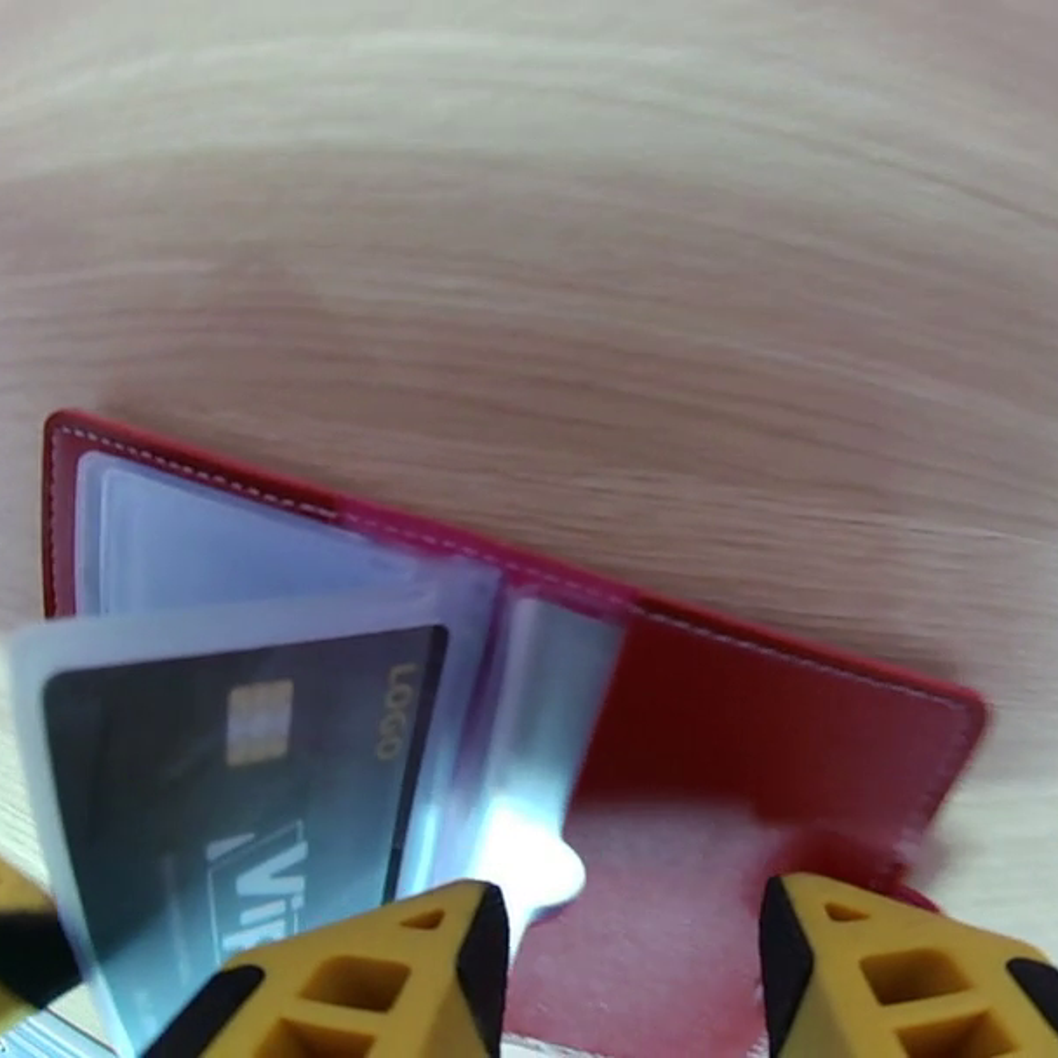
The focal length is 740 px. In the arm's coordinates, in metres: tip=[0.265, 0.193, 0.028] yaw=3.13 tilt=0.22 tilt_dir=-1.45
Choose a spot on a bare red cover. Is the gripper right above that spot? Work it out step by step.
Bare red cover: at (738, 729)
Where the gripper would land: (643, 820)
Gap right in the picture ≈ 0.014 m
Gap up in the picture ≈ 0.017 m
Picture right, in the arm's axes = (cos(yaw), sin(yaw)) = (cos(3.13), sin(3.13)) = (-1.000, 0.012)
Picture up, in the arm's axes = (-sin(yaw), cos(yaw)) = (-0.012, -1.000)
Move = gap right · picture right + gap up · picture up = 0.014 · (-1.000, 0.012) + 0.017 · (-0.012, -1.000) = (-0.014, -0.017) m
Target = tip + move = (0.265, 0.193) + (-0.014, -0.017) = (0.251, 0.176) m
Distance to move = √((-0.014)² + (-0.017)²) = 0.022 m
Lined up (within 0.02 m)? 0.022 ≥ 0.02, so no
